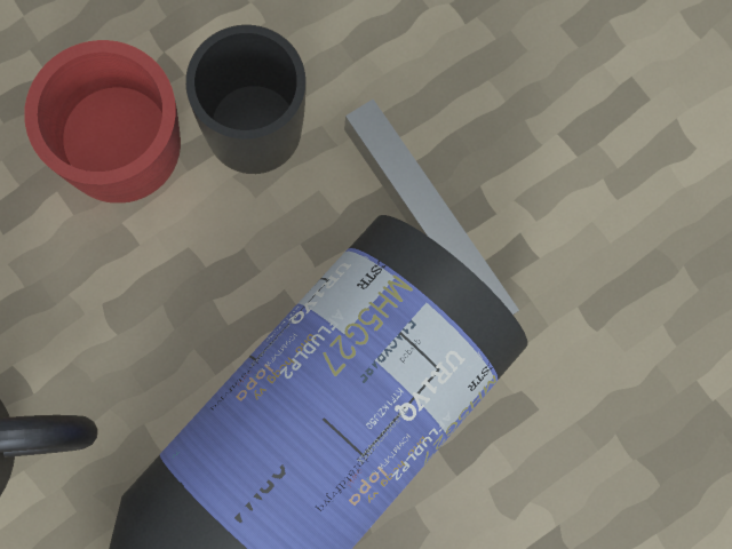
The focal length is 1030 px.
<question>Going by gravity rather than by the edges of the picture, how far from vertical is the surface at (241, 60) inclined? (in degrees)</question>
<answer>about 2°</answer>
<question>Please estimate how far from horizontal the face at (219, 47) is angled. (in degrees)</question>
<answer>about 88°</answer>
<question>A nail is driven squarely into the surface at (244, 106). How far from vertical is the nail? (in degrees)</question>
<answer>about 0°</answer>
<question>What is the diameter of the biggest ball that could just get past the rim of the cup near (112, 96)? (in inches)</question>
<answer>about 1.7 inches</answer>
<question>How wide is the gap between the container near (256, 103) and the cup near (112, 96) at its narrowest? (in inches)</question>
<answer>about 0.2 inches</answer>
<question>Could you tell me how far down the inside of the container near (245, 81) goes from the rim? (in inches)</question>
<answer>about 1.8 inches</answer>
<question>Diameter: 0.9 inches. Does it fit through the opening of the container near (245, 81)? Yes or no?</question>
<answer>yes</answer>
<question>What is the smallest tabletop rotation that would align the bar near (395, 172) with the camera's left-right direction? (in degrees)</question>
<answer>about 56°</answer>
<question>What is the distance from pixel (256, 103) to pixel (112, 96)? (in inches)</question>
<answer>about 2.1 inches</answer>
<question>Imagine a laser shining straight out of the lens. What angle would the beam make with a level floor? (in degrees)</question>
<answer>about 79°</answer>
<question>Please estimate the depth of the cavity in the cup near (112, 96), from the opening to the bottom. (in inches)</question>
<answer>about 1.1 inches</answer>
